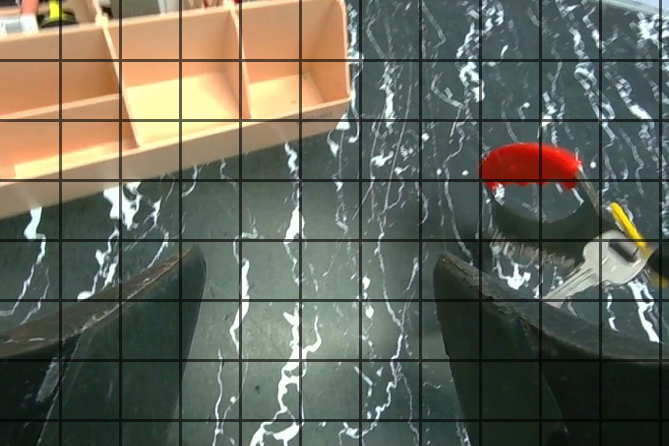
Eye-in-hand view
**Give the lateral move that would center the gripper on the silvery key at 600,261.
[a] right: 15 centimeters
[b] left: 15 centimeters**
a

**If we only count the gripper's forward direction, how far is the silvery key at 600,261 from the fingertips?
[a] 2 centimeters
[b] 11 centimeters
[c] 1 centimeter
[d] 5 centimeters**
d

